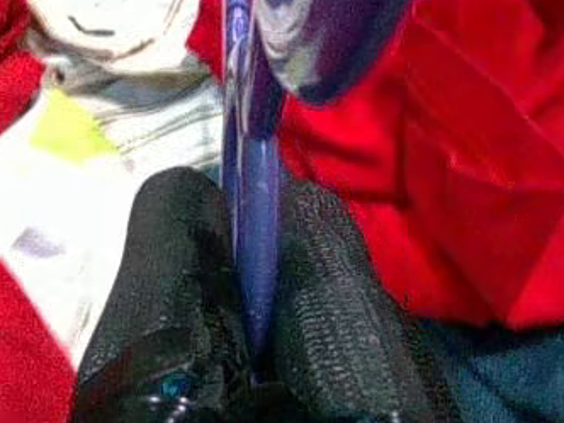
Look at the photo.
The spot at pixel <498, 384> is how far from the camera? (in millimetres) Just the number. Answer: 178
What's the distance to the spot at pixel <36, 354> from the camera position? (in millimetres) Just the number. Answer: 145
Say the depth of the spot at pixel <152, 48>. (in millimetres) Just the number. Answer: 323
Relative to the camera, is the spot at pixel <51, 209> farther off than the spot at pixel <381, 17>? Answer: yes
